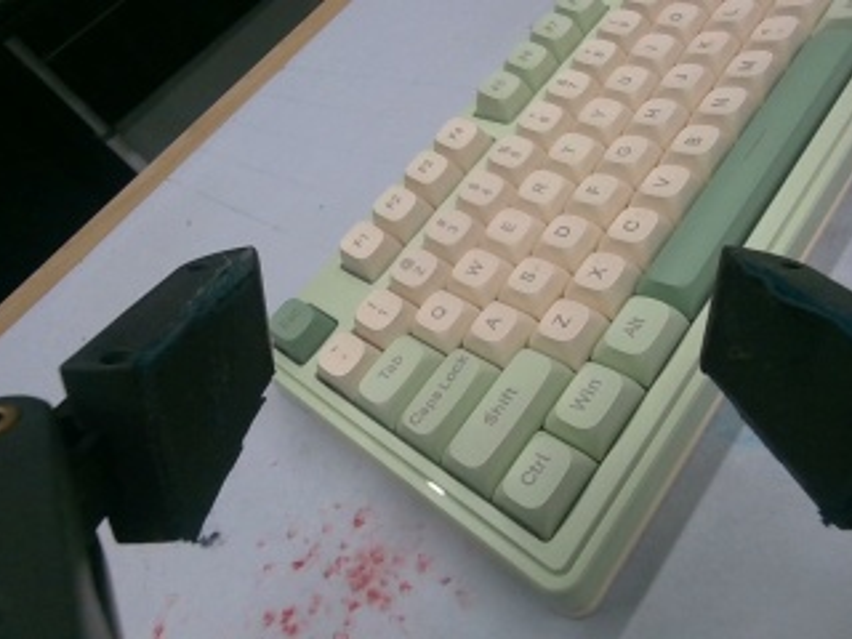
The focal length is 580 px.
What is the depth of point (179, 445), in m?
0.07
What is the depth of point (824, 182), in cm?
16.8
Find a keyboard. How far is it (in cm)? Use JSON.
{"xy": [488, 336], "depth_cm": 16.9}
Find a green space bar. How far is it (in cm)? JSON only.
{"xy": [722, 216], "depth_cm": 16.5}
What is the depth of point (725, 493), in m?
0.15
